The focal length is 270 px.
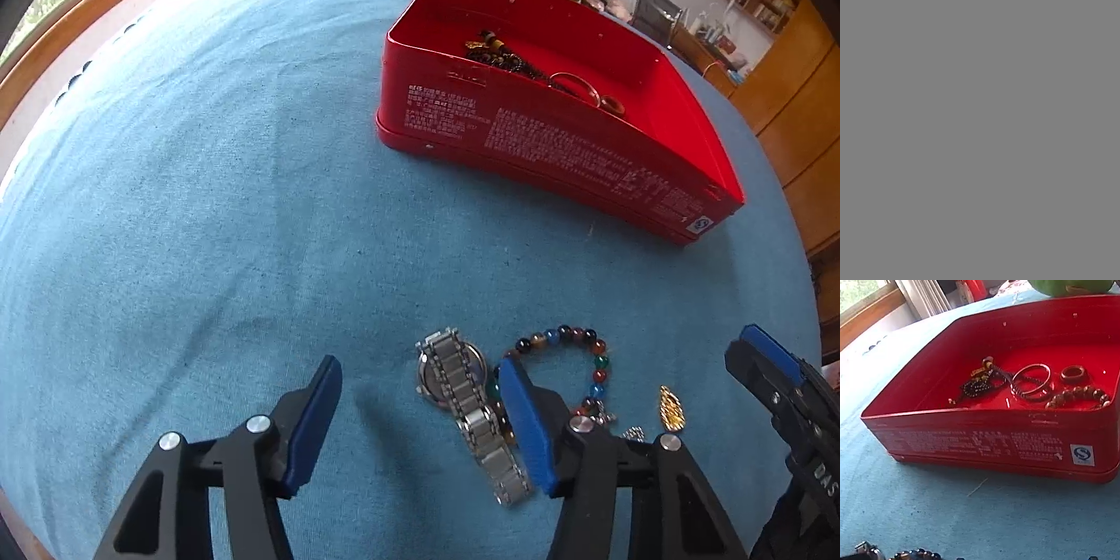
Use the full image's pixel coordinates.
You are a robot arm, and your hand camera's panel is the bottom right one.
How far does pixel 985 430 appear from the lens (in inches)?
7.67

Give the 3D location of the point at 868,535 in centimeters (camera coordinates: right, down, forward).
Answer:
(-11.4, 10.4, 23.5)

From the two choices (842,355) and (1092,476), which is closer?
(1092,476)

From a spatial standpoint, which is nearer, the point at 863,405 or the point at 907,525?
the point at 907,525

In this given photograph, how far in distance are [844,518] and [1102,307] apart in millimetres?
389

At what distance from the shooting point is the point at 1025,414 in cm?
16.6

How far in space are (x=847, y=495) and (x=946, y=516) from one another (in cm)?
16.1

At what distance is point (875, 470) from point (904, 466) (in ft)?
0.148

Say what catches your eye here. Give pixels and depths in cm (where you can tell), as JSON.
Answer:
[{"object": "wooden bead bracelet", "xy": [1077, 397]}, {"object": "brown ring", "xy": [1072, 373]}, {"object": "red tin tray", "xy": [1009, 451], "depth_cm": 20.0}, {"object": "dark cord necklace", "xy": [982, 383]}]

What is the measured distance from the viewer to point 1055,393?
277 millimetres

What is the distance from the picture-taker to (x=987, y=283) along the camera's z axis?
2.589 m

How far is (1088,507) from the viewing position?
16.9 cm

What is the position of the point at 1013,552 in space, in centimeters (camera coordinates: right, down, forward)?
(2.1, 8.8, 16.7)

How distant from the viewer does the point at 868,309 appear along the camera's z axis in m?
1.713

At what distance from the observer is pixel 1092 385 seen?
267 millimetres

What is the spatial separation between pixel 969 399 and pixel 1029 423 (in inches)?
6.67

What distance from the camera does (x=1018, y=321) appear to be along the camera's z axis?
14.56 inches

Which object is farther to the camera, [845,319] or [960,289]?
[960,289]
